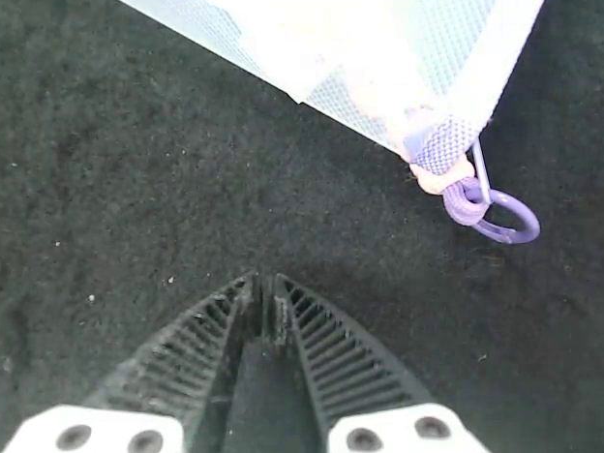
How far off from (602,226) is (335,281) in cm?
8.9

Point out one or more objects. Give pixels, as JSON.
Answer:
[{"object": "purple zipper-pull ring", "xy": [494, 210]}]

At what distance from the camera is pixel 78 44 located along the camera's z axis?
0.465 ft

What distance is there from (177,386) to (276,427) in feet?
0.17

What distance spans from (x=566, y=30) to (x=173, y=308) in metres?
0.16

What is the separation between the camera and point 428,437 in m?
0.08

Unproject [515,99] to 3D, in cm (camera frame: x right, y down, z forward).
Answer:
(7.1, -4.2, 14.7)

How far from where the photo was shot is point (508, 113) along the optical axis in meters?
0.15

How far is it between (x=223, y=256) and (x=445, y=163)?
73mm

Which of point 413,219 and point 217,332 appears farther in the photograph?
point 413,219

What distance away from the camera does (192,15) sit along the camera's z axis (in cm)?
13.8

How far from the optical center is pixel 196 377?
0.295 feet

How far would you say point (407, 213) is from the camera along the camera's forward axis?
143mm

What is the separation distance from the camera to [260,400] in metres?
0.13

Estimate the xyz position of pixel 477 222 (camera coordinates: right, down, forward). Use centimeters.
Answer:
(5.4, -0.1, 13.7)

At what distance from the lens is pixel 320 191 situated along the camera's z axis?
0.14m
